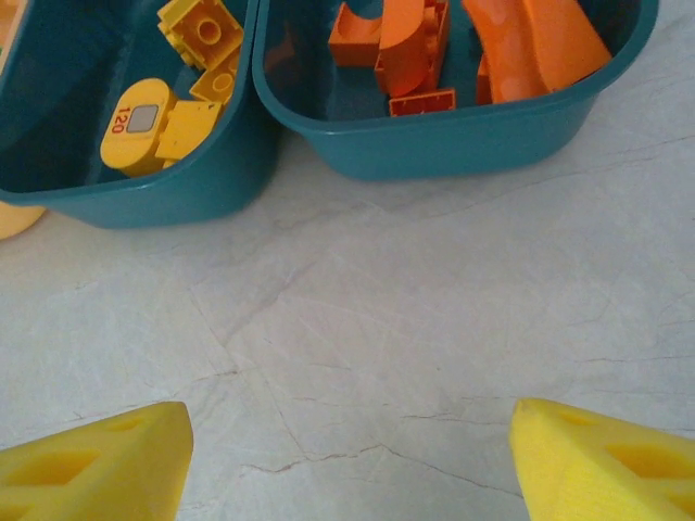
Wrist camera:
> What depth would a depth sensor at the camera report for the spot at pixel (673, 411)?
1) 0.166 m 2) 0.313 m 3) 1.118 m 4) 0.592 m
1) 0.166 m
> Could you estimate how far the spot at pixel (668, 392) is from the camera?
1) 0.169 m 2) 0.052 m 3) 0.029 m 4) 0.094 m
1) 0.169 m
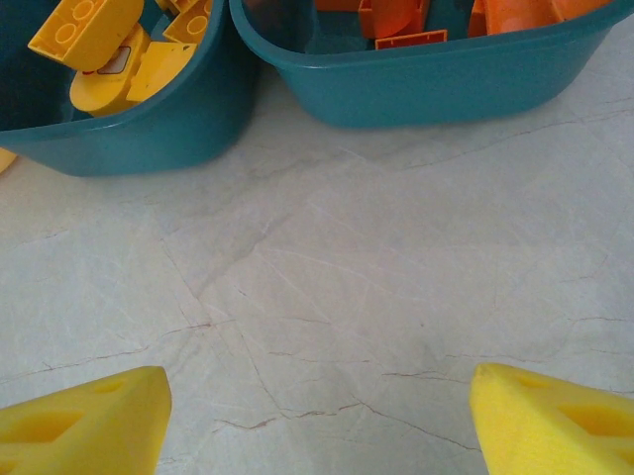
> What depth would a depth sensor at the camera report for the spot at pixel (408, 377)?
1) 0.164 m 2) 0.308 m
1) 0.164 m
> Could you estimate how far the spot at pixel (492, 169) is from the camera?
1) 0.101 m 2) 0.031 m 3) 0.056 m 4) 0.182 m
4) 0.182 m
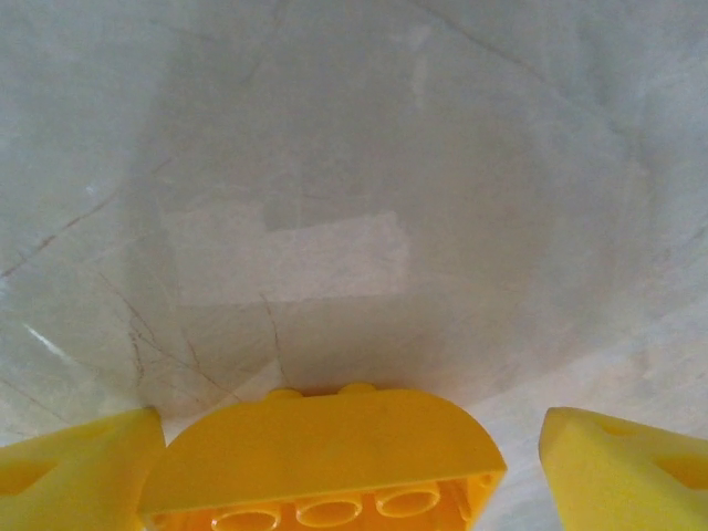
> What depth would a depth sensor at the camera report for the spot at pixel (306, 422)?
1) 0.010 m 2) 0.021 m 3) 0.083 m 4) 0.042 m
3) 0.083 m
> Could you estimate how far the spot at pixel (679, 456) is from the camera?
1) 0.070 m 2) 0.108 m
1) 0.070 m
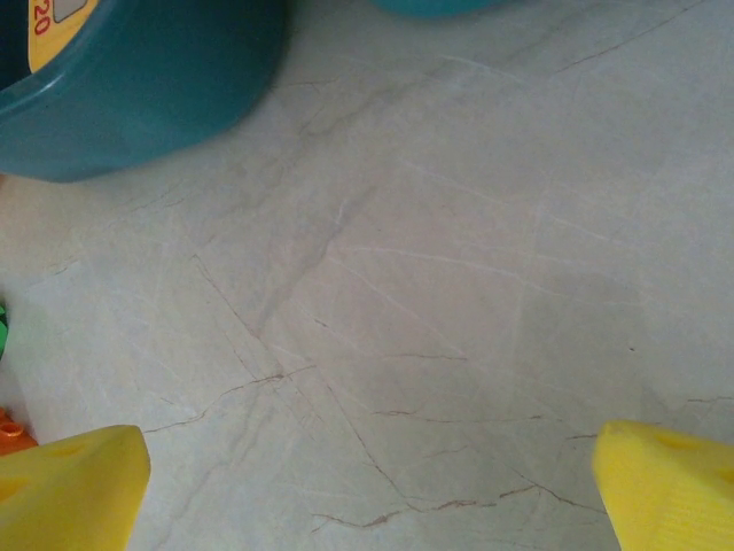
> What depth would a depth sensor at the camera report for the spot at pixel (164, 533)?
1) 0.165 m 2) 0.341 m 3) 0.705 m
1) 0.165 m
> Could you estimate how far the spot at pixel (489, 483) is from the camera?
1) 0.120 m 2) 0.237 m 3) 0.086 m 4) 0.169 m
1) 0.120 m
